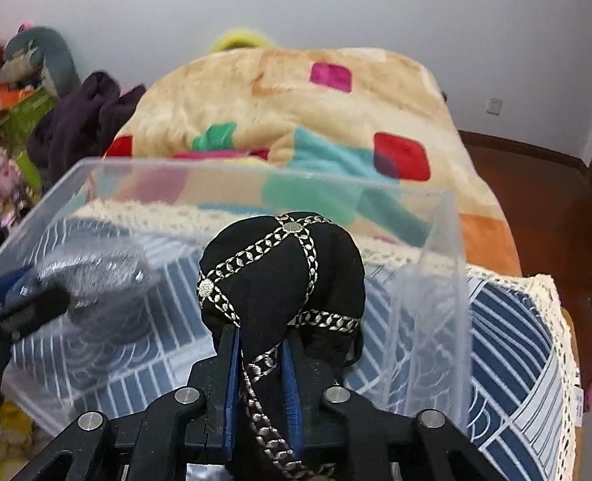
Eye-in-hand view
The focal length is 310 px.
Comparing the blue-and-white patterned quilt at pixel (510, 325) and the point at (122, 217), the more distant object is the point at (122, 217).
Comparing the point at (87, 383) and the point at (241, 31), the more distant object is the point at (241, 31).
Comparing the point at (359, 404) and the point at (46, 284), the more distant object is the point at (46, 284).
Comparing the point at (478, 242) and the point at (290, 11), the more distant object is the point at (290, 11).
The straight-line distance between the point at (478, 242) and the blue-and-white patterned quilt at pixel (510, 325) is nineteen centimetres.
A straight line from the point at (122, 217) to the point at (290, 11) would be one hundred twenty-seven centimetres long.
